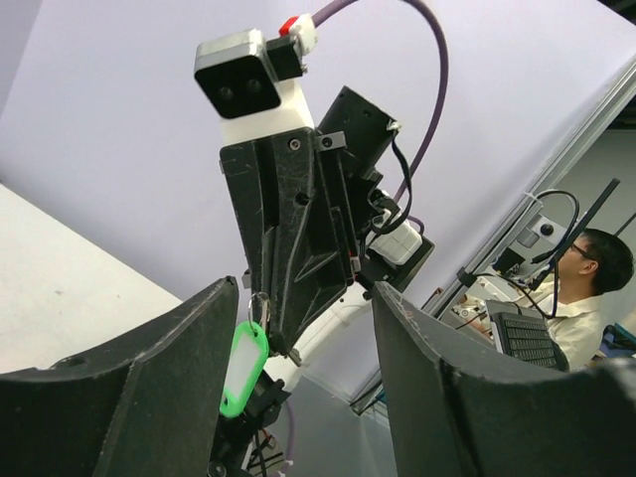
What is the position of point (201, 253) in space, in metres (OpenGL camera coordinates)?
(-0.260, -0.025, -0.884)

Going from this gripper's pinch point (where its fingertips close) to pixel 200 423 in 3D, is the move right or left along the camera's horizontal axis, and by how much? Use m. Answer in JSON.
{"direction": "left", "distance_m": 0.028}

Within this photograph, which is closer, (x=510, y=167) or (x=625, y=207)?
(x=510, y=167)

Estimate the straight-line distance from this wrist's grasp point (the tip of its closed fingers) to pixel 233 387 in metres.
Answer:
0.06

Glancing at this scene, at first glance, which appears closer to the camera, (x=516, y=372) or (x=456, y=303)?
(x=516, y=372)

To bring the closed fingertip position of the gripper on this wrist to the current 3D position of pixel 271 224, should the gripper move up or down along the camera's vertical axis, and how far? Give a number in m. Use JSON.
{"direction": "up", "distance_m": 0.028}

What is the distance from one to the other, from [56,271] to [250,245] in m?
0.68

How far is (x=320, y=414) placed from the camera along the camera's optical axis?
2.678ft

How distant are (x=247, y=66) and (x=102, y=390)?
19.4 centimetres

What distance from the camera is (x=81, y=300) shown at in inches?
27.31

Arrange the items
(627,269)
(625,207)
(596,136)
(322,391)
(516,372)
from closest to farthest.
(516,372) < (596,136) < (322,391) < (627,269) < (625,207)

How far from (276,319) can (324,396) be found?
773mm

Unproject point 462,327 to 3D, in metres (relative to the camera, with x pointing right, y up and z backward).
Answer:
(0.320, -0.184, -0.850)

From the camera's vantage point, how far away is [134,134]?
827 mm

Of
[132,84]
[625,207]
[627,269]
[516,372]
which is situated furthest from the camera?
[625,207]

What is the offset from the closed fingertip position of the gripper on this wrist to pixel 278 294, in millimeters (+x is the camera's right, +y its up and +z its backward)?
(-12, -7, -34)

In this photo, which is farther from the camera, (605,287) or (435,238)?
(605,287)

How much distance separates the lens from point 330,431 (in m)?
0.79

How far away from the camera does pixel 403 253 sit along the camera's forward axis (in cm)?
55.1

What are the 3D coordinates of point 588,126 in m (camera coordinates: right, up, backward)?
(0.491, 0.209, -0.694)

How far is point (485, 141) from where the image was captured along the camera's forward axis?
73.9 centimetres

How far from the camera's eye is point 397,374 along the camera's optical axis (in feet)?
0.35

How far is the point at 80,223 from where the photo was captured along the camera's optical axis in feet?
2.93

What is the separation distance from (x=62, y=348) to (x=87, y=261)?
245mm

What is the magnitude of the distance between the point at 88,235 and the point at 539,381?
1.02m

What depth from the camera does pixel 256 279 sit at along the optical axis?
0.632ft

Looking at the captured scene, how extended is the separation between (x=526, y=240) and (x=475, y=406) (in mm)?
801
